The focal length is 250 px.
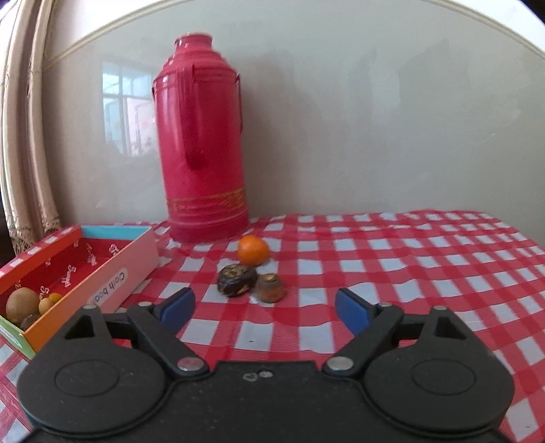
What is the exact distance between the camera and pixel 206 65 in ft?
1.025

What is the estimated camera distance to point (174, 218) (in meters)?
0.405

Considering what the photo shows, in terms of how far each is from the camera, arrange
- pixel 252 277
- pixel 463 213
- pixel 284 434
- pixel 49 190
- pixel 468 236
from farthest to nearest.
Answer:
1. pixel 49 190
2. pixel 463 213
3. pixel 468 236
4. pixel 252 277
5. pixel 284 434

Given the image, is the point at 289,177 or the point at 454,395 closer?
the point at 454,395

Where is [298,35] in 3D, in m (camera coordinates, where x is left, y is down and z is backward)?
(-0.065, -0.394, -0.396)

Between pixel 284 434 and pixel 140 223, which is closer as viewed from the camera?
pixel 284 434

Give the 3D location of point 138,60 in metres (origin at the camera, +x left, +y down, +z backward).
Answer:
(0.300, -0.401, -0.437)

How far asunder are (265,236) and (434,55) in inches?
21.57

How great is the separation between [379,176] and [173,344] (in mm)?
513

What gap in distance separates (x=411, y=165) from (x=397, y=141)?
60mm

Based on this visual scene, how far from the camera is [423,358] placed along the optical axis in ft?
0.170

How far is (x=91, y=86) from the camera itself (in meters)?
0.464

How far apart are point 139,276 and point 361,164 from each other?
17.52 inches

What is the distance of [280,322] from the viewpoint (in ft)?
0.742

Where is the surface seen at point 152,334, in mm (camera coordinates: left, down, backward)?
(35, 32, -68)

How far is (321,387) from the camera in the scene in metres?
0.049

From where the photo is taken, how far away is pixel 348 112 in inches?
17.49

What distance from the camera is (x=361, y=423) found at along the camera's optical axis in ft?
0.120

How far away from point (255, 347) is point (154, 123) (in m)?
0.506

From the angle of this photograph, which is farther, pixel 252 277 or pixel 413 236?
pixel 413 236

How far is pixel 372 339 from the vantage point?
0.217ft

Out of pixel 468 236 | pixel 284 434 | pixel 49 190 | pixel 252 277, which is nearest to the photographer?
pixel 284 434

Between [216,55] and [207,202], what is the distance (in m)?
0.248
